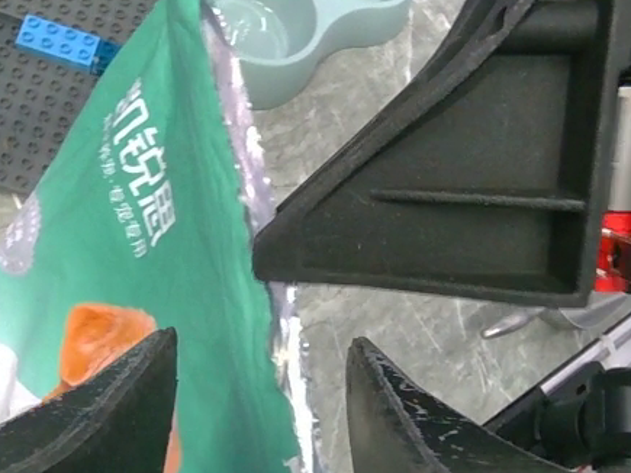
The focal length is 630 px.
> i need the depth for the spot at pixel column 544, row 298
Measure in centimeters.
Roughly 14.5 cm.
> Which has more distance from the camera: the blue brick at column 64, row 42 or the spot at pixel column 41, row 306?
Looks like the blue brick at column 64, row 42.
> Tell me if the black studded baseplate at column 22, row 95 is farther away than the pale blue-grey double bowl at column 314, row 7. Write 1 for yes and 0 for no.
0
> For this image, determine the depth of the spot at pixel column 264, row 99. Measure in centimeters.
It's about 62.7 cm away.
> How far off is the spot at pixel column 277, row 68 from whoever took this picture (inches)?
Roughly 23.7 in from the viewpoint.
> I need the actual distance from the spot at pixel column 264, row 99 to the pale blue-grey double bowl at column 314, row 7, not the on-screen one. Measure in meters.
About 0.106 m apart.
